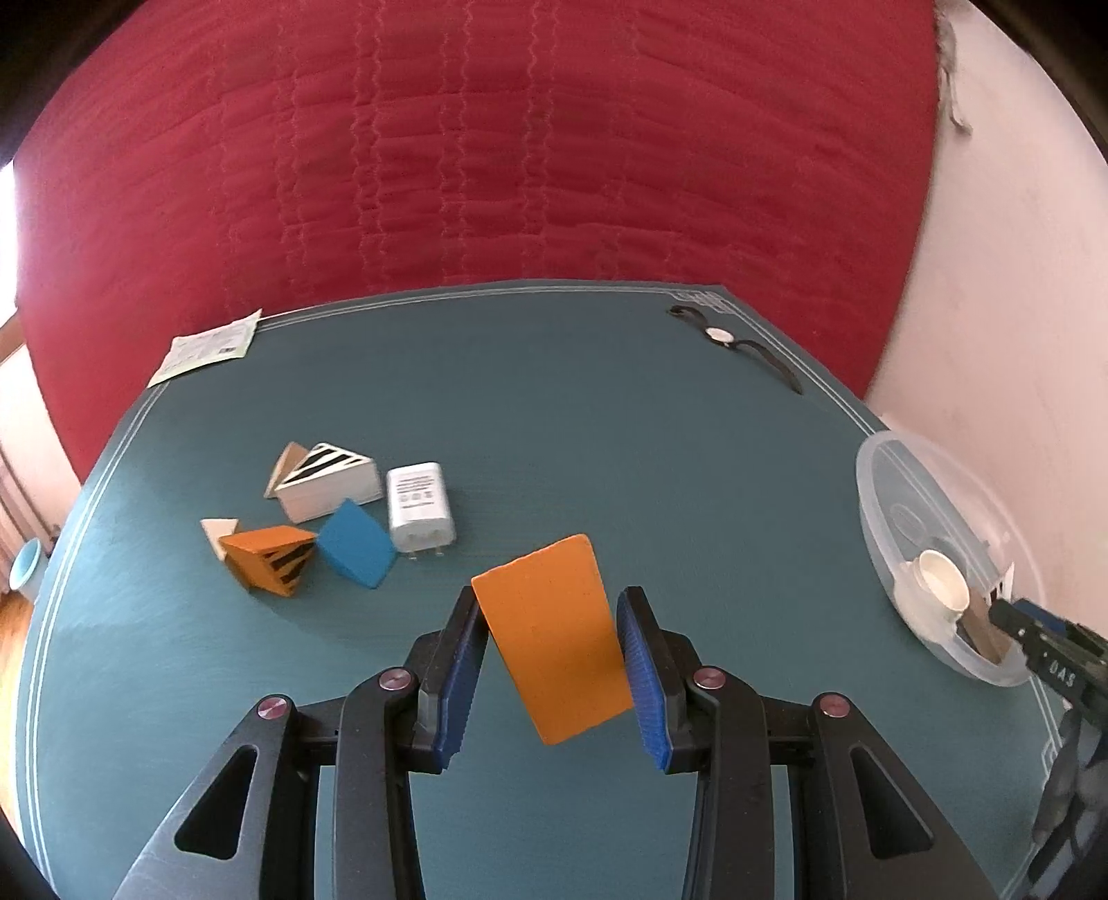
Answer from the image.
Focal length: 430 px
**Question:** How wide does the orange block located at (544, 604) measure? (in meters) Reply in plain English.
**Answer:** 0.029 m wide.

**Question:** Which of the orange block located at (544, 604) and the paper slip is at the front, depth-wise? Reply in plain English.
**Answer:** That's the orange block.

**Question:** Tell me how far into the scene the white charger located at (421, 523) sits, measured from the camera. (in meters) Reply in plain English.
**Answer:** It's roughly 0.198 m from the lens.

